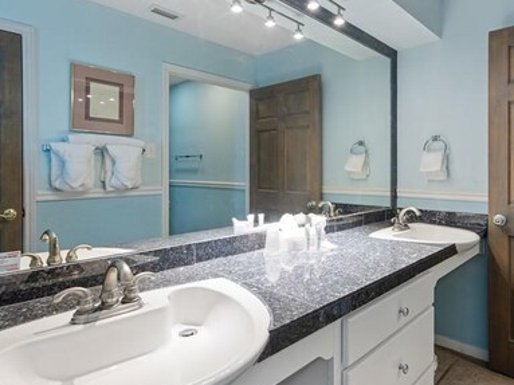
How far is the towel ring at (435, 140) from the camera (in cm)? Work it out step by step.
Edge pixels: (422, 148), (448, 148)
Real size ≈ 17.0 cm
Size in pixels = 448 − 422 = 26 px
Focal length ≈ 350 px
Depth = focal length × real size ÷ size in pixels = 350 × 17.0 ÷ 26 = 228.8 cm
